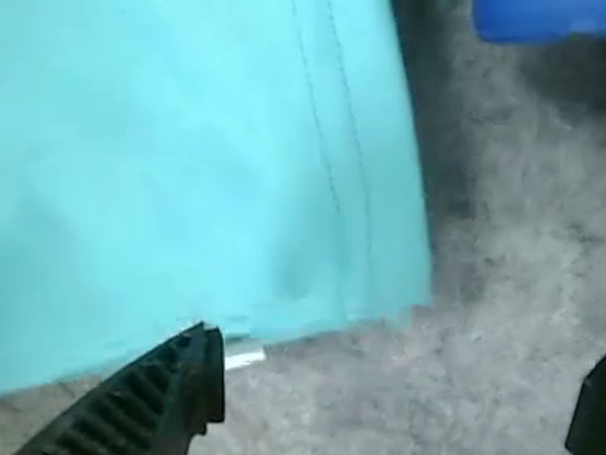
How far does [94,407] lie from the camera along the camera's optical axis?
10.5 cm

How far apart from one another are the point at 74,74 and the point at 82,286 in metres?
0.050

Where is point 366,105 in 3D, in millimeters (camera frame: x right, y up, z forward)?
(11, 21, 125)

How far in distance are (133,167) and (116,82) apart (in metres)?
0.019

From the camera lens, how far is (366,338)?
170 mm

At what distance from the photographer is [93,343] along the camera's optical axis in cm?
17.2

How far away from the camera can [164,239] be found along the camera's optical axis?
0.538ft

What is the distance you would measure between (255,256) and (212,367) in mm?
42

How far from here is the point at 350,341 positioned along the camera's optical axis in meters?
0.170

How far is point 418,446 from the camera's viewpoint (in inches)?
6.96

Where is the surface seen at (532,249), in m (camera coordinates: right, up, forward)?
(0.052, -0.005, 0.162)

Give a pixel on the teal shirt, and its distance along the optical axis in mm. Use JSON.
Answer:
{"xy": [74, 125], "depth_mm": 159}

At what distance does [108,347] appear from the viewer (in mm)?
172

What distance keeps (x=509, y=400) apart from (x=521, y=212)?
0.154 feet

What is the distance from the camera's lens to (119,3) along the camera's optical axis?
0.497 ft
